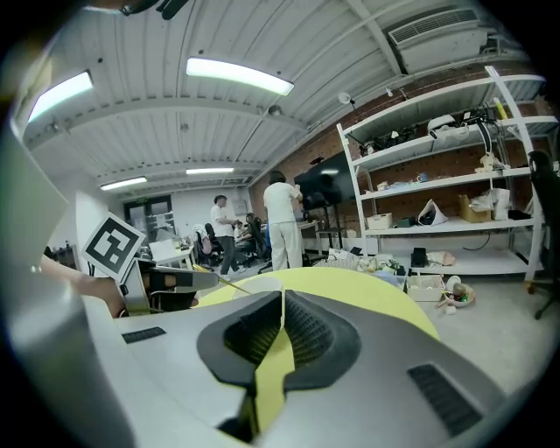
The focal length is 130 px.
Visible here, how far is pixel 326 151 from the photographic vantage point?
2.523 m

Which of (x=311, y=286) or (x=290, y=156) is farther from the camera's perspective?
(x=290, y=156)

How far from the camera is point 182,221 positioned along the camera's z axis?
4.393m

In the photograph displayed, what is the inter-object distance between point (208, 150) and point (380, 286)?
4.030 metres

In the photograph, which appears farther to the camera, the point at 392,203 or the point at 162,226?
the point at 162,226

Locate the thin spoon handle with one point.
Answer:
(227, 283)

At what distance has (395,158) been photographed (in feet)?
4.446

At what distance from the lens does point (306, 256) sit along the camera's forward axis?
235.1 cm

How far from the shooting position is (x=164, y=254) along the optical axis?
1580 mm

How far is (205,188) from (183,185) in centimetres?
87.5

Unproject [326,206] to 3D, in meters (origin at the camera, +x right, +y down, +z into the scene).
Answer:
(0.813, -0.357, 2.355)

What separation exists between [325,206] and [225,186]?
434.8 cm

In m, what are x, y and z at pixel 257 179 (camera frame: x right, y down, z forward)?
(-0.962, -1.781, 4.976)

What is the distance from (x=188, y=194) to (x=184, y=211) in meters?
0.683

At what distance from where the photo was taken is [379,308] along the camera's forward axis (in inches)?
8.99

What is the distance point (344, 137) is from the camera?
1.492m

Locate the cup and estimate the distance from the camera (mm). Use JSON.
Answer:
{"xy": [257, 288], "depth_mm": 255}

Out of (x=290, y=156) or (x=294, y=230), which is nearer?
(x=294, y=230)

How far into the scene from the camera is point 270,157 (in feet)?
14.085
